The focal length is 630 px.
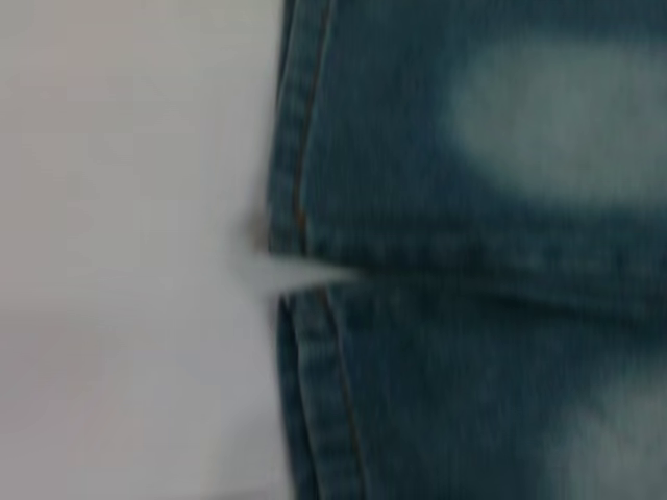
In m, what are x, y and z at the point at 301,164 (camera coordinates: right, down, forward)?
(-0.010, -0.038, 0.270)

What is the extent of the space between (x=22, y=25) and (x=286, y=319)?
0.18 m

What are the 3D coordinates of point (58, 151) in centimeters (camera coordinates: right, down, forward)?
(-11.1, -4.2, 26.7)

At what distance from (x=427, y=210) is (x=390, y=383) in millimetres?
72

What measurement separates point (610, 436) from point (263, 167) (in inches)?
6.68

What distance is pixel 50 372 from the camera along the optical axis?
231mm

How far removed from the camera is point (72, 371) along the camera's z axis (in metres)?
0.23

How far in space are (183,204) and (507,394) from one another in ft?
0.48

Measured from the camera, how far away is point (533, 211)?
0.852 feet

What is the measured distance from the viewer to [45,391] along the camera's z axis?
0.23m

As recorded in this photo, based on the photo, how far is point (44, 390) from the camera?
0.23m

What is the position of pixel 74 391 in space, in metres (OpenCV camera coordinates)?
(-0.090, 0.049, 0.229)

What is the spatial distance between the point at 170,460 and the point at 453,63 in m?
0.21

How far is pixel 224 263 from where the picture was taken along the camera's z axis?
25.2 cm

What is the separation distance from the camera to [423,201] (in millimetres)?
261

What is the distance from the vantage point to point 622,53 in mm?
295

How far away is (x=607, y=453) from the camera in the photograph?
228 mm

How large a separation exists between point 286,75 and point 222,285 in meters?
0.10
